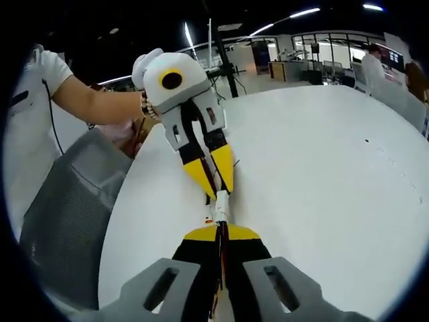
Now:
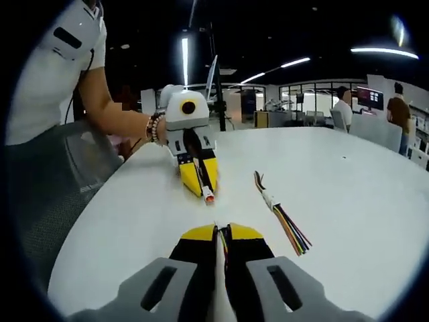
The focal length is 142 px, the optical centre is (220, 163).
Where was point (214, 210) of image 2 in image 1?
hidden
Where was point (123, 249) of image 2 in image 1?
[145, 265]
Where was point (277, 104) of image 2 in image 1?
[291, 54]
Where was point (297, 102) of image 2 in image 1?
[313, 52]
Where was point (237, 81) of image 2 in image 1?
[245, 34]
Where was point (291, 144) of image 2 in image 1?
[309, 115]
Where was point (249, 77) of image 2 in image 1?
[258, 29]
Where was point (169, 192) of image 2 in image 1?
[176, 201]
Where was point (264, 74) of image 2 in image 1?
[273, 25]
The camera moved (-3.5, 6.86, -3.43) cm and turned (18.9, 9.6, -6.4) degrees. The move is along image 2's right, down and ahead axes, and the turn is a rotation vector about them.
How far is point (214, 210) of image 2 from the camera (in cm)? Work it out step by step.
In image 1: hidden, so can't triangulate
Depth ≈ 16.2 cm
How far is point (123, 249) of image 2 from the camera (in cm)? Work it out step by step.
In image 1: (145, 265)
Lens distortion: too large to triangulate
Depth ≈ 9.8 cm
